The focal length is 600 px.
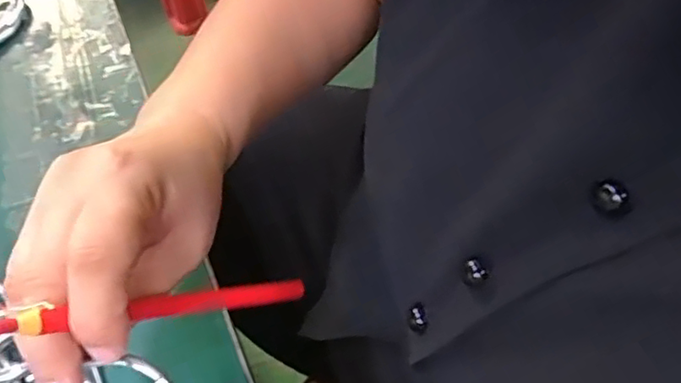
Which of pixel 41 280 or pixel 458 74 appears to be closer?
pixel 41 280

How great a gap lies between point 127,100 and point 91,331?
237 mm

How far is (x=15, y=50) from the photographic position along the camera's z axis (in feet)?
1.368

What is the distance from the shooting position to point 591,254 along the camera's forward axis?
0.604 ft

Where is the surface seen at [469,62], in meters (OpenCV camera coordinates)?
(0.046, -0.046, 0.224)

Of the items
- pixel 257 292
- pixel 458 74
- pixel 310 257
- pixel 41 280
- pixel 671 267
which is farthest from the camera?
pixel 310 257

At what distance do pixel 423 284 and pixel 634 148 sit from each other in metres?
0.091

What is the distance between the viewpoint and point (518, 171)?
0.199 metres

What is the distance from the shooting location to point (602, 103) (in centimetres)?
18.5

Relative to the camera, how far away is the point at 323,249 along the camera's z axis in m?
0.469

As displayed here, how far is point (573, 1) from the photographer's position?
0.630ft

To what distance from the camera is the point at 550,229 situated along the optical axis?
19.2cm

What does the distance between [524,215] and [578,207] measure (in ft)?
0.053

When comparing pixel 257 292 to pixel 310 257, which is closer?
pixel 257 292

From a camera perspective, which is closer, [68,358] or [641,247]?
[641,247]

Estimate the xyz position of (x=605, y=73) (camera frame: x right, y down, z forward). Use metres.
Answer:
(0.077, -0.034, 0.184)

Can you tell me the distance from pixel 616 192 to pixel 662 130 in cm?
2.0

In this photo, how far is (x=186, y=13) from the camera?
1.397m

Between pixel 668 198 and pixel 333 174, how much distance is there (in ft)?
1.109

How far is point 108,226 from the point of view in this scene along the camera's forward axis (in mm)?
195

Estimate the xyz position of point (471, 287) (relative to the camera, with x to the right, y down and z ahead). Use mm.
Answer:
(45, 33, 208)

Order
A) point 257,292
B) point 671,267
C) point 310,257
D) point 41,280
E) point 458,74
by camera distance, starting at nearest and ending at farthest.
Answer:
1. point 671,267
2. point 41,280
3. point 458,74
4. point 257,292
5. point 310,257

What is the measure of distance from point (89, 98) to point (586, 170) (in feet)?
1.058
